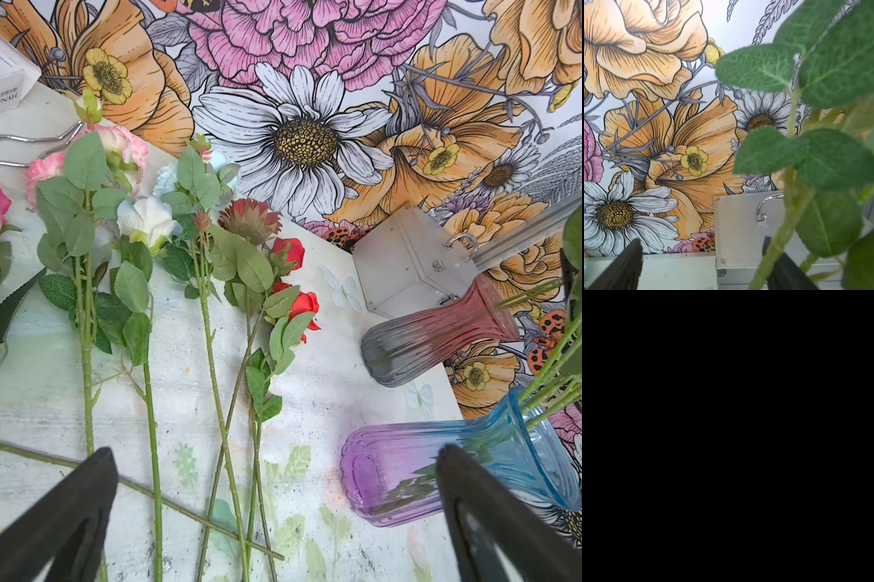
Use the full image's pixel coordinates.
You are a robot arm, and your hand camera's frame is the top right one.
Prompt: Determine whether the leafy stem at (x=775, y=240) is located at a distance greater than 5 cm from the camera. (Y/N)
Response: Y

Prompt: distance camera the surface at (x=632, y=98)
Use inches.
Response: 11.0 in

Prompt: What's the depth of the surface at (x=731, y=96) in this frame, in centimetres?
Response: 30.0 cm

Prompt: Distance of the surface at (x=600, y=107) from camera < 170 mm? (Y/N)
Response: N

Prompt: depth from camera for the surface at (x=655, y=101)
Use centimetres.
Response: 28.6 cm

